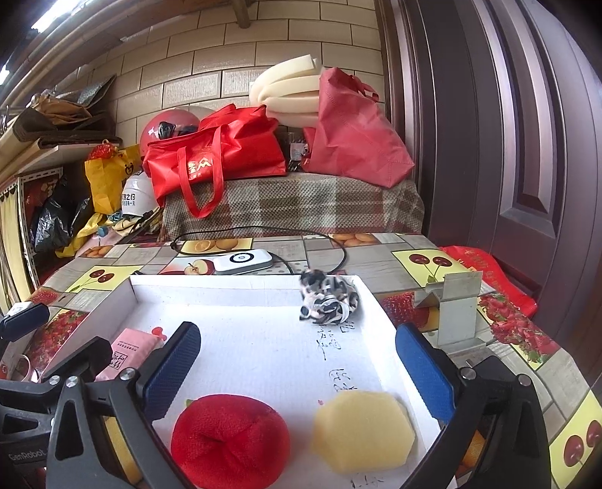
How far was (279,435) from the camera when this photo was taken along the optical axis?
0.090m

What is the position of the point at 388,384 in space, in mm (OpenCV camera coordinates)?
(70, 110, 153)

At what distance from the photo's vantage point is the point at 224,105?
2.522ft

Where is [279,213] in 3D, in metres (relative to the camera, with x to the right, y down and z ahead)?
(-0.053, -0.079, 0.587)

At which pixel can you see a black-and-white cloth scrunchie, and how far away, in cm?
(329, 298), 22.4 cm

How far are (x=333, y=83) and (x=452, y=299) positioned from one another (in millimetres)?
543

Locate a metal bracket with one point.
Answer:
(452, 306)

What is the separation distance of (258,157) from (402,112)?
0.489 m

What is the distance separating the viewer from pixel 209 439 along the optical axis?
80 millimetres

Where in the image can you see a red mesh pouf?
[230,435]

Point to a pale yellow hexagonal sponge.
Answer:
(361, 429)

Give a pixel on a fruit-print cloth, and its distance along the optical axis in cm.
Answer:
[433,264], 35.8 cm

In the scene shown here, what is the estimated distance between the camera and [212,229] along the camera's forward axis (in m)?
0.600

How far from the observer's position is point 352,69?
0.747m

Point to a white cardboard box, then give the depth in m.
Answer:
[232, 281], 0.254 m

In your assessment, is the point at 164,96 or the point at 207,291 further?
the point at 164,96

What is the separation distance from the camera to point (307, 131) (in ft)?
2.141

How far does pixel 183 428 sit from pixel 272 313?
0.170m

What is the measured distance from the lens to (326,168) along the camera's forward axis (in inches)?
22.91

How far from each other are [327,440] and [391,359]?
8.7 centimetres

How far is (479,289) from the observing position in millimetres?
195

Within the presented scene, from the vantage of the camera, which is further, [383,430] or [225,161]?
[225,161]

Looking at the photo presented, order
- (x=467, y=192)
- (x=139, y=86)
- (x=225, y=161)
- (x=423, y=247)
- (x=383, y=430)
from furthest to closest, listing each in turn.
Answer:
(x=139, y=86) > (x=467, y=192) > (x=225, y=161) > (x=423, y=247) > (x=383, y=430)
